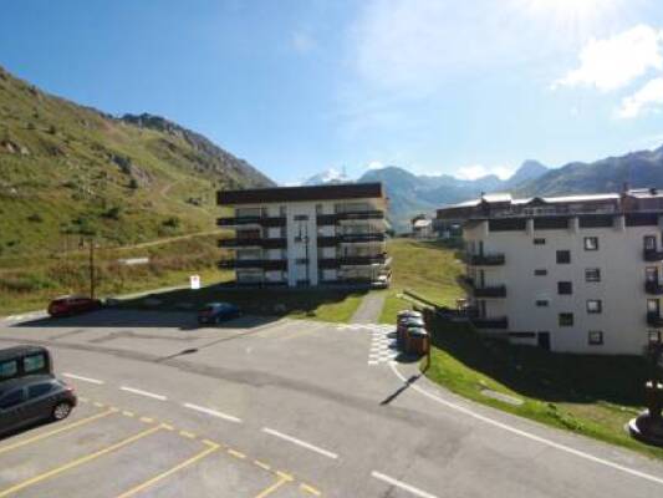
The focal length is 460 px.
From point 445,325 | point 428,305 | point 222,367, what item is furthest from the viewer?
point 428,305

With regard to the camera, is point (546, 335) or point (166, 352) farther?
point (546, 335)

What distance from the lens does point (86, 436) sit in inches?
697

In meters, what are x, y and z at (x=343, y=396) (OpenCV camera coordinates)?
(0.60, 6.86, 21.22)

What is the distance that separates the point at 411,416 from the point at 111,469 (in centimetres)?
1099

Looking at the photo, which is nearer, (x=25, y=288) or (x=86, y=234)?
(x=25, y=288)

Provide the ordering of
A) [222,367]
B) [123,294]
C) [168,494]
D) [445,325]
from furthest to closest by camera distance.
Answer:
[123,294]
[445,325]
[222,367]
[168,494]

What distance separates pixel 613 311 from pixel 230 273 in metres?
58.0

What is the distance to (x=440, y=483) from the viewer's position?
13637mm

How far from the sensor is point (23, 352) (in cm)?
2140

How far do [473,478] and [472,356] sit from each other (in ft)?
69.2

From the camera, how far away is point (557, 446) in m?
16.0

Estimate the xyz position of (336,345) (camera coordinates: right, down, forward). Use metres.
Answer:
(0.37, 6.64, 31.43)

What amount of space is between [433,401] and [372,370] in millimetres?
5442

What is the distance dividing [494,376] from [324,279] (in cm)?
3362

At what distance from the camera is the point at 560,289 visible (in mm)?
44334

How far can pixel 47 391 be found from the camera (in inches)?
753

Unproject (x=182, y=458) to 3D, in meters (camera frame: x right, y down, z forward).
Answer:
(-4.99, 7.04, 15.61)

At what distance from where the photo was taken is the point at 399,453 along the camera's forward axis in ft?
50.9

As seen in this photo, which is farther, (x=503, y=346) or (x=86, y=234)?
(x=86, y=234)

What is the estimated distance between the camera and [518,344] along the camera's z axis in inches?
1756

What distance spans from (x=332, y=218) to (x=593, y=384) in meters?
35.6

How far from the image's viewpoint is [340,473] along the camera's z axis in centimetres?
1434
